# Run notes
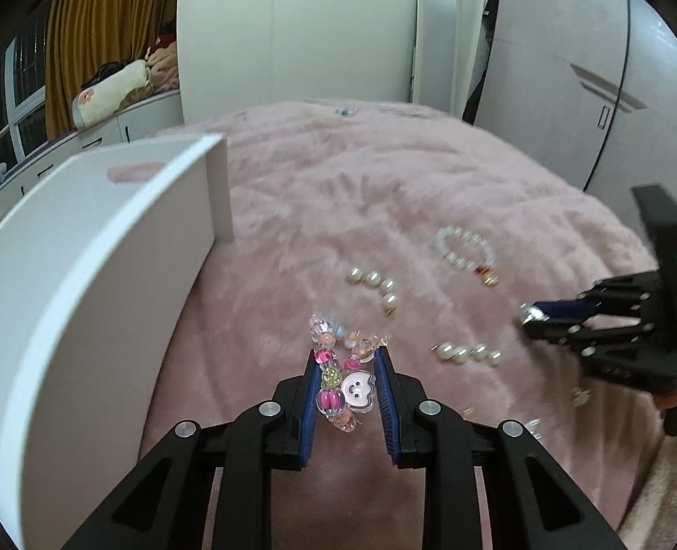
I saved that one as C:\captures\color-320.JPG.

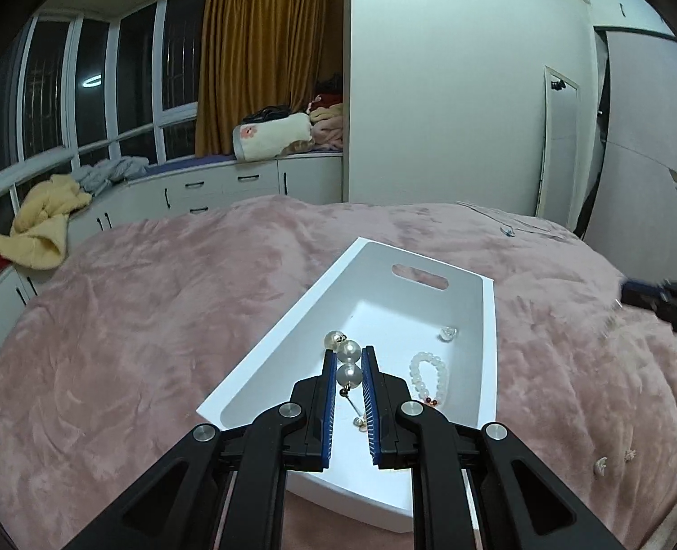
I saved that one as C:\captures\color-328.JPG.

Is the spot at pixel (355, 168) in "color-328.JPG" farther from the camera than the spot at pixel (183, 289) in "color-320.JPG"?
Yes.
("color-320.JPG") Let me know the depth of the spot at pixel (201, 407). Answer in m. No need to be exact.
0.14 metres.
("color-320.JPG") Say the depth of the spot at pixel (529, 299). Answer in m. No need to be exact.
0.22 metres.
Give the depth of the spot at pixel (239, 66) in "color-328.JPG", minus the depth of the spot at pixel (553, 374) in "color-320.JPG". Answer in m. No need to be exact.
1.30 metres.
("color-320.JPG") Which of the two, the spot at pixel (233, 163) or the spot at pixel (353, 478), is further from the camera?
The spot at pixel (233, 163).
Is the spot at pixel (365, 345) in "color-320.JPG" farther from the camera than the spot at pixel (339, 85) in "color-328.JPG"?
No.
